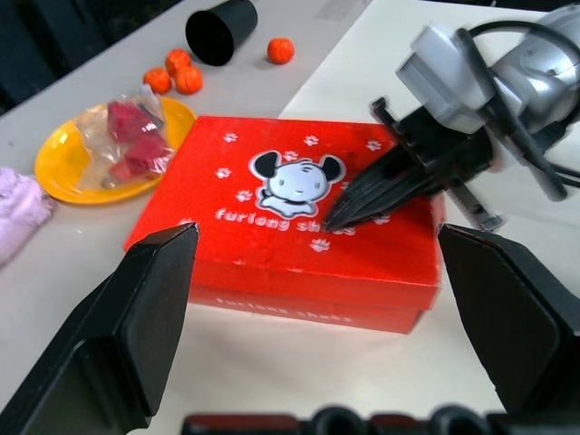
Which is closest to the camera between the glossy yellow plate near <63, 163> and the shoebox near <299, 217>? shoebox
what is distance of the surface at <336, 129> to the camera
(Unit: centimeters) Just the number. 30.5
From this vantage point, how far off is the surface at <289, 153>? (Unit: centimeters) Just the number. 29.0
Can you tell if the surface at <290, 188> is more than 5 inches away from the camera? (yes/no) yes
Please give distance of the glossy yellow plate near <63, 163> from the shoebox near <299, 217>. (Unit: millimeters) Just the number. 326
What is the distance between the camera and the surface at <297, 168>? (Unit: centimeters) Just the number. 27.9
